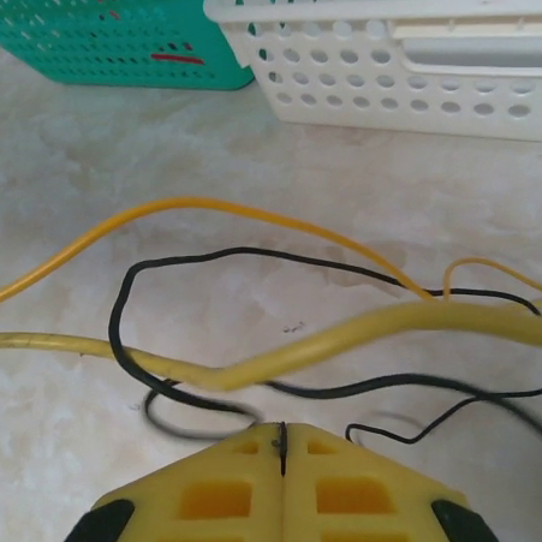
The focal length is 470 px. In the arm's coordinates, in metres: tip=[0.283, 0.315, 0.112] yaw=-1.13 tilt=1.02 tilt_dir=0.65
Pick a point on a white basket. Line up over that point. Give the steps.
White basket: pixel (494, 72)
Going straight down, the gripper lands at: (370, 496)
Offset right in the image ≈ 0.075 m
Offset up in the image ≈ 0.150 m
Image right, in the arm's axes = (cos(yaw), sin(yaw)) = (cos(-1.13), sin(-1.13)) = (0.427, -0.904)
Image up, in the arm's axes = (-sin(yaw), cos(yaw)) = (0.904, 0.427)
Move = offset right * image right + offset up * image up = 0.075 * (0.427, -0.904) + 0.150 * (0.904, 0.427) = (0.168, -0.004) m
Target = tip + move = (0.283, 0.315) + (0.168, -0.004) = (0.451, 0.311) m
Length of the move = sqrt(0.168^2 + (-0.004)^2) = 0.168 m
Lined up before moving (within 0.02 m)? 0.168 >= 0.02, so no
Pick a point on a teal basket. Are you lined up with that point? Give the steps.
Teal basket: pixel (91, 30)
Going straight down, the gripper lands at: (370, 496)
Offset right in the image ≈ -0.129 m
Offset up in the image ≈ 0.250 m
Image right, in the arm's axes = (cos(yaw), sin(yaw)) = (cos(-1.13), sin(-1.13)) = (0.427, -0.904)
Image up, in the arm's axes = (-sin(yaw), cos(yaw)) = (0.904, 0.427)
Move = offset right * image right + offset up * image up = -0.129 * (0.427, -0.904) + 0.250 * (0.904, 0.427) = (0.171, 0.223) m
Target = tip + move = (0.283, 0.315) + (0.171, 0.223) = (0.454, 0.538) m
Length of the move = sqrt(0.171^2 + 0.223^2) = 0.281 m
Lined up (within 0.02 m)? 0.281 >= 0.02, so no
